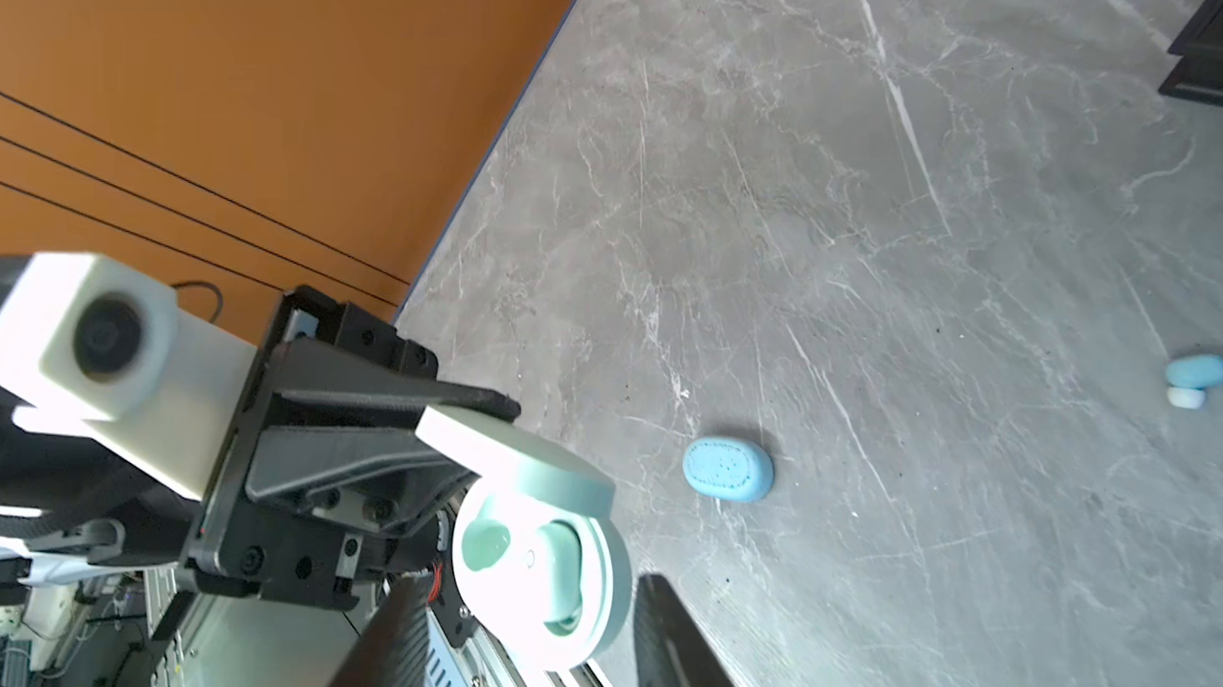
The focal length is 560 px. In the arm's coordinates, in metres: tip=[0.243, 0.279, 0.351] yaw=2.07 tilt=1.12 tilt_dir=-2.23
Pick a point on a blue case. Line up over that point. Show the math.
Blue case: pixel (728, 470)
Going straight down, the gripper lands at: (895, 603)
Error right in the picture ≈ -0.074 m
Error up in the picture ≈ 0.075 m
Picture right, in the arm's axes = (cos(yaw), sin(yaw)) = (cos(2.07), sin(2.07)) = (-0.479, 0.878)
Picture up, in the arm's axes = (-sin(yaw), cos(yaw)) = (-0.878, -0.479)
Move = error right * picture right + error up * picture up = -0.074 * (-0.479, 0.878) + 0.075 * (-0.878, -0.479) = (-0.030, -0.101) m
Goal = tip + move = (0.243, 0.279) + (-0.030, -0.101) = (0.213, 0.178) m
Distance to move = sqrt((-0.030)^2 + (-0.101)^2) = 0.105 m
Lined up before moving (within 0.02 m)? 0.105 >= 0.02, so no
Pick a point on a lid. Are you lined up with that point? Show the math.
Lid: pixel (517, 459)
Going straight down, the gripper lands at: (895, 603)
Error right in the picture ≈ -0.014 m
Error up in the picture ≈ 0.026 m
Picture right, in the arm's axes = (cos(yaw), sin(yaw)) = (cos(2.07), sin(2.07)) = (-0.479, 0.878)
Picture up, in the arm's axes = (-sin(yaw), cos(yaw)) = (-0.878, -0.479)
Move = error right * picture right + error up * picture up = -0.014 * (-0.479, 0.878) + 0.026 * (-0.878, -0.479) = (-0.016, -0.025) m
Goal = tip + move = (0.243, 0.279) + (-0.016, -0.025) = (0.227, 0.254) m
Distance to move = sqrt((-0.016)^2 + (-0.025)^2) = 0.030 m
Lined up (within 0.02 m)? 0.030 >= 0.02, so no
